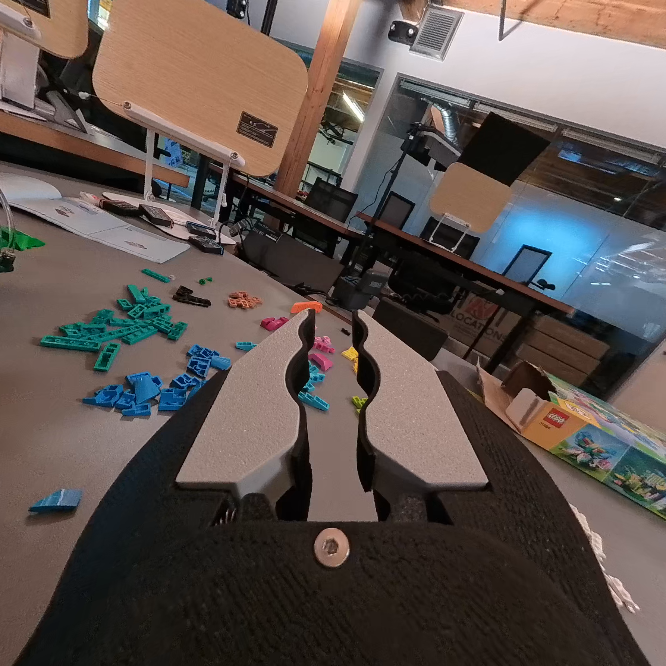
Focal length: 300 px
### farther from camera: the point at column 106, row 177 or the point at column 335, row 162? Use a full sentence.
Given the point at column 106, row 177 and the point at column 335, row 162, the farther one from the lens is the point at column 335, row 162.

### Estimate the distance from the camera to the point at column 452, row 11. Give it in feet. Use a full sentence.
The point at column 452, row 11 appears at a camera distance of 10.4 feet.

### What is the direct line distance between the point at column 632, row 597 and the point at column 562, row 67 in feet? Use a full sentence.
The actual distance between the point at column 632, row 597 and the point at column 562, row 67 is close to 14.1 feet.

